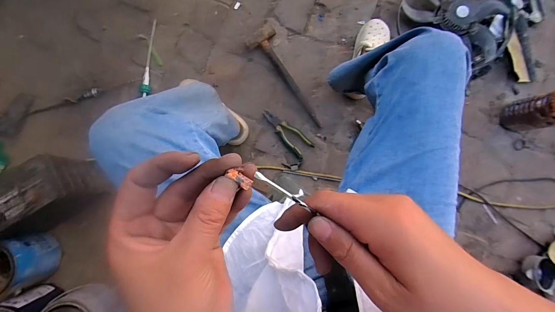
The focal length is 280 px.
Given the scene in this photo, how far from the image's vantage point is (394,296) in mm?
155

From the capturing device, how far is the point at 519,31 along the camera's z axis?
921mm

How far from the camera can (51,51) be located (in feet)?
2.922

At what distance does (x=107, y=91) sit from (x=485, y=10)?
1224 mm

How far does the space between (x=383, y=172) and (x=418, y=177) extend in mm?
50

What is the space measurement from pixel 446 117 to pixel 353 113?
49.3 cm

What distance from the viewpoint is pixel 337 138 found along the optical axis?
90.2cm

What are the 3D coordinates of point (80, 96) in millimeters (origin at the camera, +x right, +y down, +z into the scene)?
(-629, -190, 884)

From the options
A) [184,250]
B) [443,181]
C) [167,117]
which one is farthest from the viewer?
[167,117]

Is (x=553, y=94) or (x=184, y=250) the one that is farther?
(x=553, y=94)

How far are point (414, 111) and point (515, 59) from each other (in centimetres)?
77.3

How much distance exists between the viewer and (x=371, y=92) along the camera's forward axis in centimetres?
54.3

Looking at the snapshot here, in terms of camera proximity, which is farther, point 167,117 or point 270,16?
point 270,16

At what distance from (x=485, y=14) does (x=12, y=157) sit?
5.124ft

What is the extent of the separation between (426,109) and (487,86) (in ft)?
2.276

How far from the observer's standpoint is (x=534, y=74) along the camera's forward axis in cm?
92.3

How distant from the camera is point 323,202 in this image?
0.177 metres

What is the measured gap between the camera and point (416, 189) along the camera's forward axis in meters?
0.419

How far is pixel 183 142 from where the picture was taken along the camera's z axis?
0.453 m

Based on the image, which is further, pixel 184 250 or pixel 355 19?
pixel 355 19

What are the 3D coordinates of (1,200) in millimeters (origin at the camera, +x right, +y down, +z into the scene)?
(-674, 109, 674)

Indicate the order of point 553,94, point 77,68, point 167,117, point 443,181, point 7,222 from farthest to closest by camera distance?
point 77,68 → point 553,94 → point 7,222 → point 167,117 → point 443,181

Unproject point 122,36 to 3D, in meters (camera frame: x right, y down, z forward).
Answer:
(-0.497, -0.386, 0.890)
